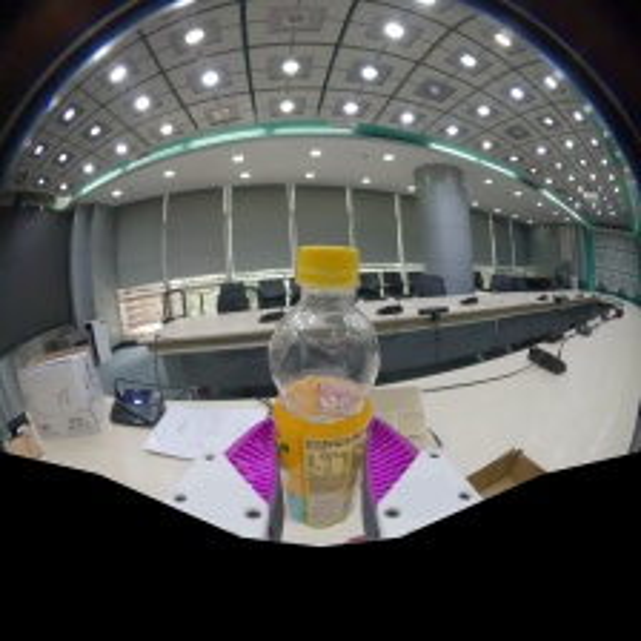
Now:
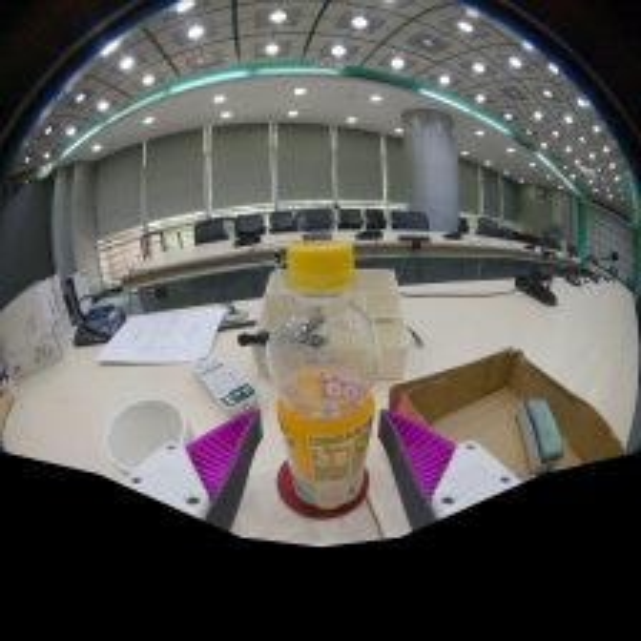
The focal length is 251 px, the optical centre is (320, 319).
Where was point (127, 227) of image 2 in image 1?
[148, 281]
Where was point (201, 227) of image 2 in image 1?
[223, 291]
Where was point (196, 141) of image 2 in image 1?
[216, 201]
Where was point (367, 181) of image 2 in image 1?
[383, 243]
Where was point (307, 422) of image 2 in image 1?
moved
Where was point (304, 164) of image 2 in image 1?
[322, 228]
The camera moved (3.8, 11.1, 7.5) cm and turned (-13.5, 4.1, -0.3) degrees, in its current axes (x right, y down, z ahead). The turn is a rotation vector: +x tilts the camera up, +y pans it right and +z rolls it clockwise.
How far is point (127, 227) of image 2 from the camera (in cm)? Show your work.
In image 1: (148, 281)
Lens distortion: too large to triangulate
Estimated depth ≈ 361.8 cm
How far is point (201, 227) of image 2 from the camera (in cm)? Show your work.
In image 1: (223, 291)
Lens distortion: too large to triangulate
Estimated depth ≈ 387.9 cm
